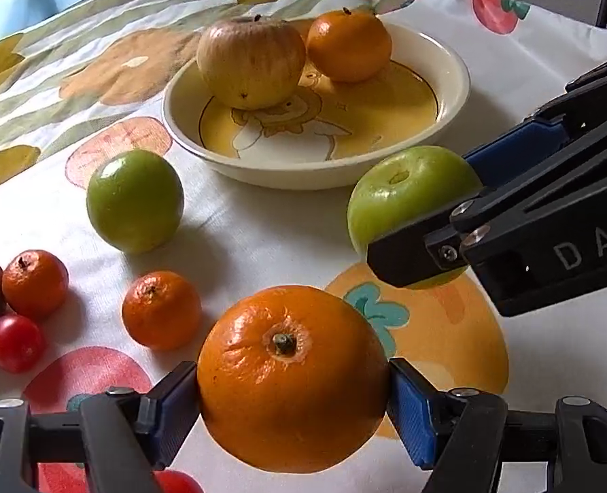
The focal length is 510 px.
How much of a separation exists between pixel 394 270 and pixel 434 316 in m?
0.075

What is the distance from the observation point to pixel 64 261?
0.906 feet

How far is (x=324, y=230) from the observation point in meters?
0.269

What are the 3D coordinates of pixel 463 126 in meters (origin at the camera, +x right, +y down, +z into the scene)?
(0.106, -0.079, 0.317)

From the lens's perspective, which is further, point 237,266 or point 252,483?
point 237,266

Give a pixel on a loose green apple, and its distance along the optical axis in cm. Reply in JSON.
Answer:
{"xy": [133, 200], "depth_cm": 24.7}

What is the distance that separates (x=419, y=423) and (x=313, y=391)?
0.094 feet

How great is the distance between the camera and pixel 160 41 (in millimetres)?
884

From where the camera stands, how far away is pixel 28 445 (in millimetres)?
77

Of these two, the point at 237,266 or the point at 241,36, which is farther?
the point at 241,36

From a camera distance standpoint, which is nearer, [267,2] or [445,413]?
[445,413]

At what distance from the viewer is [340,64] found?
330 mm

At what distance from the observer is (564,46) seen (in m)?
0.334

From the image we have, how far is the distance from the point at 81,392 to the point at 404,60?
12.16 inches

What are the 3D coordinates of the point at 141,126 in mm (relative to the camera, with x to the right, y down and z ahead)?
(-122, -91, 362)

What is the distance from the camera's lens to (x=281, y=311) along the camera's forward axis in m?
0.140

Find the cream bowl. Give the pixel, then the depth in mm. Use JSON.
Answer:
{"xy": [453, 64], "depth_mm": 312}

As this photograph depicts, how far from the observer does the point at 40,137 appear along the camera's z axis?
0.710 m

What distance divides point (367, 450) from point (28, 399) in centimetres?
16.4
